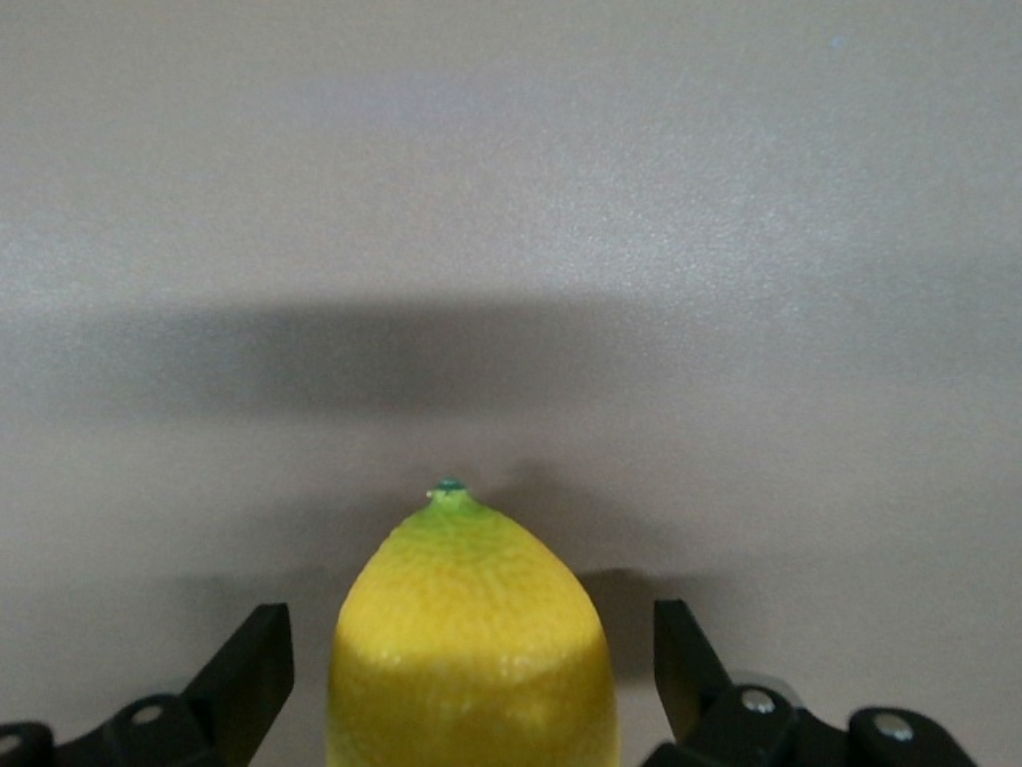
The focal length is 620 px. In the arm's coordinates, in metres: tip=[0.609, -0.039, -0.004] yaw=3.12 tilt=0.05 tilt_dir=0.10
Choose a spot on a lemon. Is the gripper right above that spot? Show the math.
Lemon: at (471, 600)
Going straight down, the gripper lands at: (474, 611)
Error right in the image ≈ 0.005 m
Error up in the image ≈ 0.023 m
Image right, in the arm's axes = (cos(yaw), sin(yaw)) = (cos(3.12), sin(3.12)) = (-1.000, 0.022)
Image up, in the arm's axes = (-sin(yaw), cos(yaw)) = (-0.022, -1.000)
Move = error right * image right + error up * image up = 0.005 * (-1.000, 0.022) + 0.023 * (-0.022, -1.000) = (-0.006, -0.023) m
Goal = tip + move = (0.609, -0.039) + (-0.006, -0.023) = (0.603, -0.062) m
Length of the move = sqrt((-0.006)^2 + (-0.023)^2) = 0.024 m
Lined up (within 0.02 m)? 0.024 >= 0.02, so no
